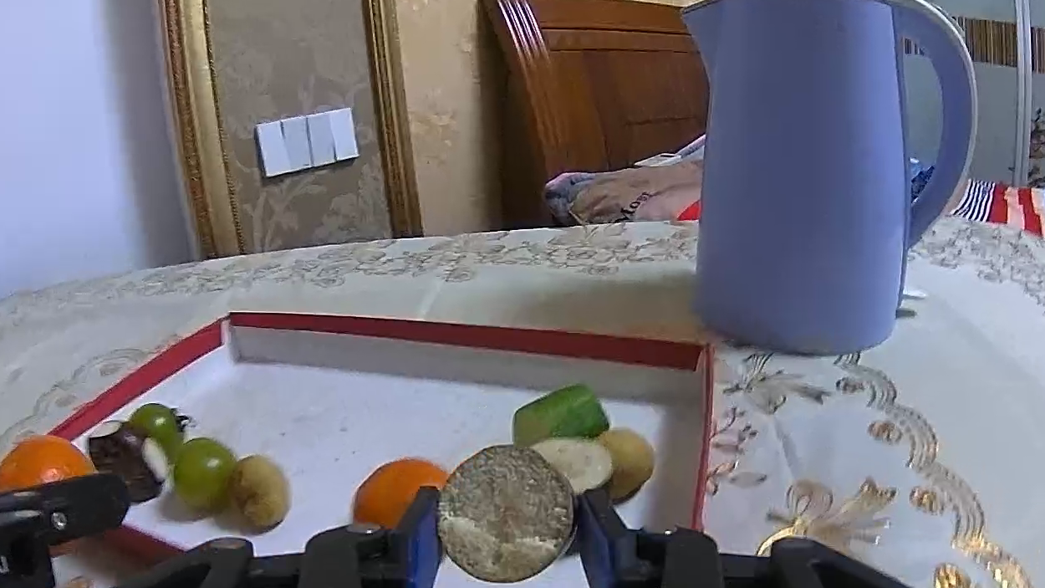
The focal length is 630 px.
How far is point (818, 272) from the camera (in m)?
0.341
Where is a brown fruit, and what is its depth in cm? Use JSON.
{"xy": [260, 491], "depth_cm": 24.4}
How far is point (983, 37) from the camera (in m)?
2.239
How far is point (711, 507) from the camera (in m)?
0.246
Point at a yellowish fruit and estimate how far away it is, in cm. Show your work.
Position in the image: (628, 460)
Endpoints: (622, 428), (636, 493)
Apparent size = √((636 - 622)² + (493 - 428)²) = 66 px
Actual size ≈ 2.8 cm
Distance from the camera = focal length × actual size / apparent size = 630 × 2.8 / 66 = 26.7 cm
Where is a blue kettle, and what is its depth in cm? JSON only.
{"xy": [803, 171], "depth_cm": 32.7}
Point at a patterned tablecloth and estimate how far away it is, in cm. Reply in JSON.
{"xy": [945, 422], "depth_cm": 26.8}
